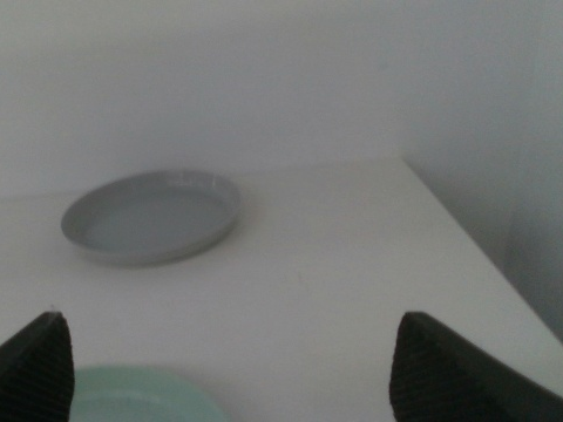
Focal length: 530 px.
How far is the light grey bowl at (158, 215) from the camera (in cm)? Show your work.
True size ≈ 18.1 cm
Opposite edges: (65, 235), (239, 200)
Apparent size = √((239 - 65)² + (235 - 200)²) = 177 px
Depth = focal length · true size / apparent size = 530 · 18.1 / 177 = 54.2 cm
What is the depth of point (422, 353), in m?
0.10
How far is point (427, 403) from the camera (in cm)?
10.2
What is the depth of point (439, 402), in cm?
9.7
